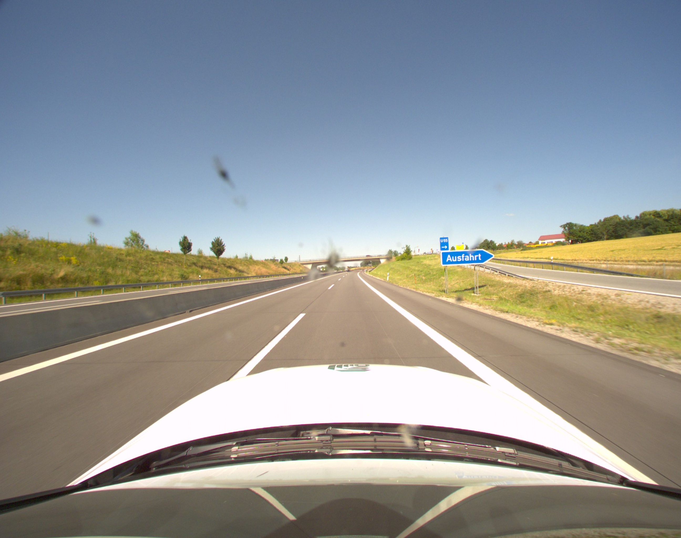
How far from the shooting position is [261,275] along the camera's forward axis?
193 feet

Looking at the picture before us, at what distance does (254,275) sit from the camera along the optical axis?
207ft

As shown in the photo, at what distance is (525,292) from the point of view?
45.0ft

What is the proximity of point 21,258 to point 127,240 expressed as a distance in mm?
26170

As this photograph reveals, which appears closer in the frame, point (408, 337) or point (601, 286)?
point (408, 337)

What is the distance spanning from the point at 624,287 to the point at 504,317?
8.10 metres

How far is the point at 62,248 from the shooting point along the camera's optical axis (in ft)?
89.0

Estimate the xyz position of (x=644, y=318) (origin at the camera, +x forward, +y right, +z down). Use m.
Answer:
(7.31, 8.58, 1.44)

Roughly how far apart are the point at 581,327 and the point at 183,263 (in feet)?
165

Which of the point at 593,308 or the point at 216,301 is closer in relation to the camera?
the point at 593,308

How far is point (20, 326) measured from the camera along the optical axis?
4961 millimetres

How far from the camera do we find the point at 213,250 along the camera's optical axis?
177ft

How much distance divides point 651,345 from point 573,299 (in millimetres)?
6442

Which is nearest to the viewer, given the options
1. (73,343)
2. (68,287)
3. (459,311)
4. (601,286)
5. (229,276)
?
(73,343)

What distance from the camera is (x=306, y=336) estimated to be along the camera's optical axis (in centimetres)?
578

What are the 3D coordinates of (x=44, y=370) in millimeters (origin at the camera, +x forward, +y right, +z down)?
(4085, -4817, 1634)

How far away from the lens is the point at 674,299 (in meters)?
8.14

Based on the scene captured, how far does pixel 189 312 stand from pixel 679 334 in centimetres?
1427

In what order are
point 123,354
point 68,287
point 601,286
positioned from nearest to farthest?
point 123,354
point 601,286
point 68,287

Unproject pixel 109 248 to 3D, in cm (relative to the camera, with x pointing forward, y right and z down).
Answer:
(3355, -3099, -250)

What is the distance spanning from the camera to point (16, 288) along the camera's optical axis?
18746mm

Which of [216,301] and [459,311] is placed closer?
[459,311]

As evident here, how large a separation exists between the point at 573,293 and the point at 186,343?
1440 cm
